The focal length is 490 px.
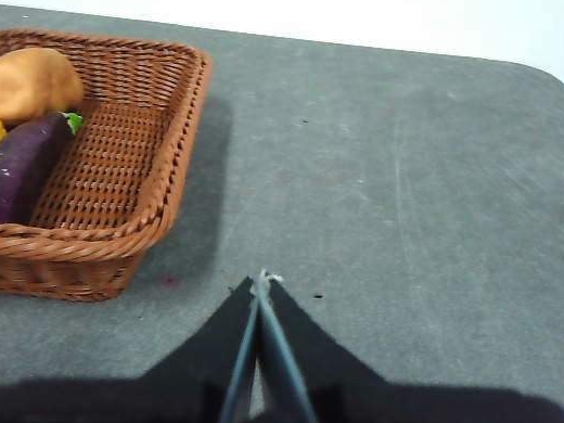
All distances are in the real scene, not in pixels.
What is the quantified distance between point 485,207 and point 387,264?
0.409ft

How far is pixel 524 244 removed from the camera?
0.372 m

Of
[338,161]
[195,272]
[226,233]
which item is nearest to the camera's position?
[195,272]

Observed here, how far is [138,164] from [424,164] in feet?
0.841

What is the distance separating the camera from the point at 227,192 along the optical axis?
377mm

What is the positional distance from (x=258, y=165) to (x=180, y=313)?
0.577 ft

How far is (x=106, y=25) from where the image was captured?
2.176 ft

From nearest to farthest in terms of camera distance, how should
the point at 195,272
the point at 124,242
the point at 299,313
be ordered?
the point at 299,313
the point at 124,242
the point at 195,272

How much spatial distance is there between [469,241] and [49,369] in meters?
0.287

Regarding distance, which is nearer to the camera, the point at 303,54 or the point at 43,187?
the point at 43,187

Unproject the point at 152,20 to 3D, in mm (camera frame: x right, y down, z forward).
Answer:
(-190, -282, 705)

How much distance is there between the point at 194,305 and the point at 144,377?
0.675ft

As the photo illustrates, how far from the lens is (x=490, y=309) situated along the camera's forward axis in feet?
1.025

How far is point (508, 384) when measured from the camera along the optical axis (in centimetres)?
26.9

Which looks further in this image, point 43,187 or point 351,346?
point 43,187

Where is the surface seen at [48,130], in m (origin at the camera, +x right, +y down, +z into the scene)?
(-0.157, -0.055, 0.324)

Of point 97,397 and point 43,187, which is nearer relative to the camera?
point 97,397

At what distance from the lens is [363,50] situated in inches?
28.19

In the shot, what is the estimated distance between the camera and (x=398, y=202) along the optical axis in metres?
0.398

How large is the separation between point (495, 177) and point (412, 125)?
10.9cm

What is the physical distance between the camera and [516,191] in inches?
17.10

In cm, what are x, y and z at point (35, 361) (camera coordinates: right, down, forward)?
(-12.1, 7.3, 23.9)

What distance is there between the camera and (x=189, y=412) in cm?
5.4
